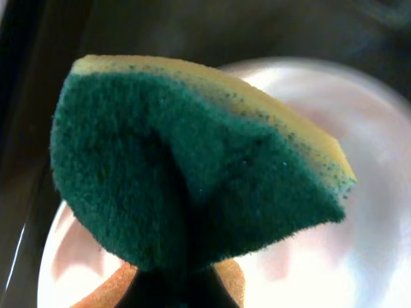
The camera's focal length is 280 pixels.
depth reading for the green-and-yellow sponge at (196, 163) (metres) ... 0.069
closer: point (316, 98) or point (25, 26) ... point (25, 26)
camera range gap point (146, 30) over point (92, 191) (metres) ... 0.045
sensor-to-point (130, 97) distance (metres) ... 0.064
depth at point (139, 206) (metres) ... 0.068
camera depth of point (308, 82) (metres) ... 0.125
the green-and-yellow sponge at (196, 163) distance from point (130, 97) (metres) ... 0.022
